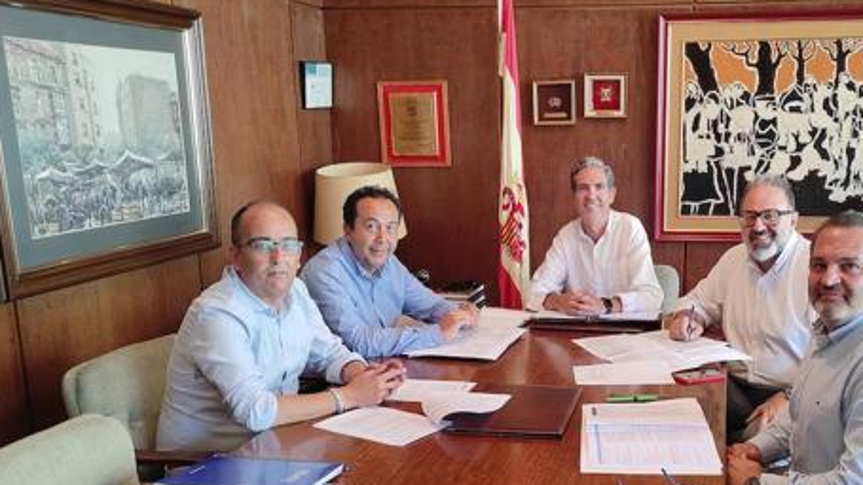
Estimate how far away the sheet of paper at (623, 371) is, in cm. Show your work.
Endpoints: (573, 373), (673, 371)
Actual span ~ 26.0 cm
Span in the image = sqrt((673 - 573)**2 + (373 - 371)**2) = 100 px
Focal length ~ 900 px
Depth = focal length * actual span / span in the image = 900 * 26.0 / 100 = 234.0 cm
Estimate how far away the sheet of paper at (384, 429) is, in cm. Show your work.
Endpoints: (314, 424), (439, 429)
Actual span ~ 27.6 cm
Span in the image = sqrt((439 - 314)**2 + (429 - 424)**2) = 125 px
Depth = focal length * actual span / span in the image = 900 * 27.6 / 125 = 198.7 cm
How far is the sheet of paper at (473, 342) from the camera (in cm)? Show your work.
Endpoints: (407, 355), (525, 329)
Actual span ~ 35.4 cm
Span in the image = sqrt((525 - 407)**2 + (355 - 329)**2) = 121 px
Depth = focal length * actual span / span in the image = 900 * 35.4 / 121 = 263.3 cm
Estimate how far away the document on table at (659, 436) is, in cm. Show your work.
Endpoints: (580, 436), (714, 436)
Actual span ~ 27.4 cm
Span in the image = 714 - 580 = 134 px
Depth = focal length * actual span / span in the image = 900 * 27.4 / 134 = 184.0 cm
